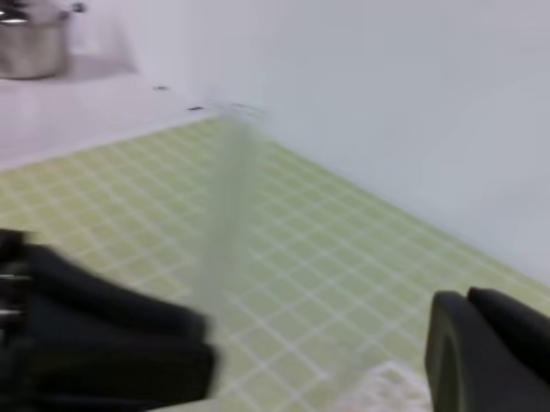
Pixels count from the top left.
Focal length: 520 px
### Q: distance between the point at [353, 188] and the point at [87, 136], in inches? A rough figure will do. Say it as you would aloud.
twenty inches

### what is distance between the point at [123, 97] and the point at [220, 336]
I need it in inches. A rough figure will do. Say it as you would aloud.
thirty inches

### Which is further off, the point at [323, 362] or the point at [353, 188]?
the point at [353, 188]

